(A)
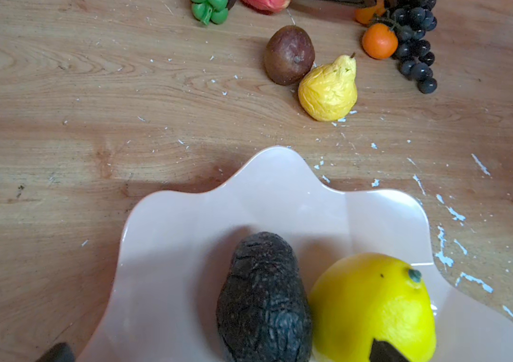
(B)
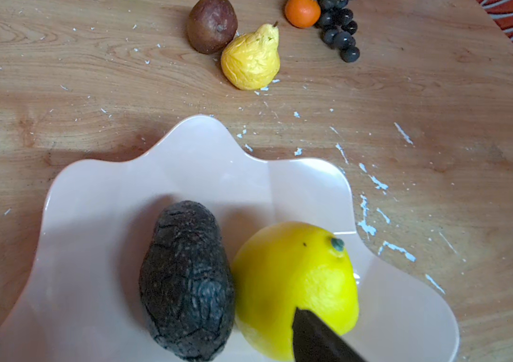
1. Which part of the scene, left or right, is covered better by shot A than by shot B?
Left
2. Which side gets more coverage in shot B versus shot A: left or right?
Right
